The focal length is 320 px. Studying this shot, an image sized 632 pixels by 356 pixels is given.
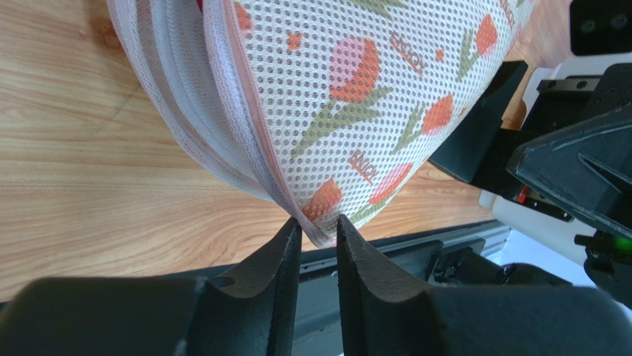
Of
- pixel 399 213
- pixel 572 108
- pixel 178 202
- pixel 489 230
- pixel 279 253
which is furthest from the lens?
pixel 489 230

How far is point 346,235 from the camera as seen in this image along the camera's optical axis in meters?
0.115

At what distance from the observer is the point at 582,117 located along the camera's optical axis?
20.0 cm

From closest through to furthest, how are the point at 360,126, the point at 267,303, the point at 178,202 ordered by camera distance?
the point at 267,303 < the point at 360,126 < the point at 178,202

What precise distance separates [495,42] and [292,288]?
6.22 inches

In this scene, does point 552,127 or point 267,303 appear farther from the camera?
point 552,127

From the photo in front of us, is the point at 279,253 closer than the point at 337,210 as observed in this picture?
Yes

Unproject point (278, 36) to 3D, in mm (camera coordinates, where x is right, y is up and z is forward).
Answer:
(-13, 45, 100)

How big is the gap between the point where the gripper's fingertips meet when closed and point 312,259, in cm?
12.7

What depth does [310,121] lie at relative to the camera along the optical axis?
11.4 cm

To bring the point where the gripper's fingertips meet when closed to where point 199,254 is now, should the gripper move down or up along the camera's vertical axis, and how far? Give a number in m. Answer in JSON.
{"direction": "down", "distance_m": 0.025}

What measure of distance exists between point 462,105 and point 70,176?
7.39 inches

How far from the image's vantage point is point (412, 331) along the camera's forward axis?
0.049 m

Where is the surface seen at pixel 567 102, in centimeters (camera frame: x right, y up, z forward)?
(17.2, 5.4, 22.0)

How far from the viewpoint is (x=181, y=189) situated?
0.166 m

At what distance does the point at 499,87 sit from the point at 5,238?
291mm

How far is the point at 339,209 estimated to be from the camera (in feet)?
0.456

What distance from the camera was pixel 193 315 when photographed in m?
0.038

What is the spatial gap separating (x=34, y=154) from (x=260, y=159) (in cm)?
8.9

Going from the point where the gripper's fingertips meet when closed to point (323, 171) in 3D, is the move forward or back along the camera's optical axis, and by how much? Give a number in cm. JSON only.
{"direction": "back", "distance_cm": 2.5}

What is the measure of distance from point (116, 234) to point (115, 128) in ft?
0.169

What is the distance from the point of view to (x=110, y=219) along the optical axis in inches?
5.83

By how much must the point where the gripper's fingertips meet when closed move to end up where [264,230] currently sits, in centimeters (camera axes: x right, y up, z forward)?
(-3.7, -1.4, 6.7)

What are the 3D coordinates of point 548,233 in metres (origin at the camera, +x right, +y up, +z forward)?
(0.301, -0.068, 0.417)

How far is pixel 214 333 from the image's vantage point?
0.045 meters

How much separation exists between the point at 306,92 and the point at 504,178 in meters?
0.180

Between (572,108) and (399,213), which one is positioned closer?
(572,108)
